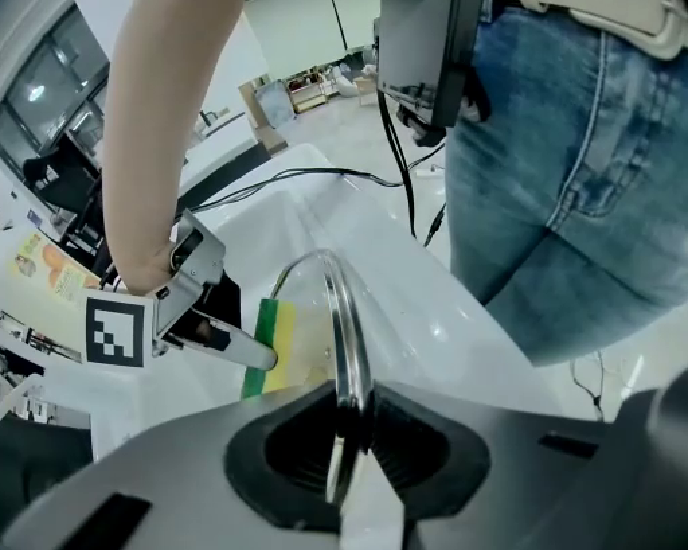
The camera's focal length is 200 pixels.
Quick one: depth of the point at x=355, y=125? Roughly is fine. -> 203 centimeters.
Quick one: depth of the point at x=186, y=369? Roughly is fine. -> 26 centimeters.
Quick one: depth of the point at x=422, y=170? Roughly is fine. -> 134 centimeters.
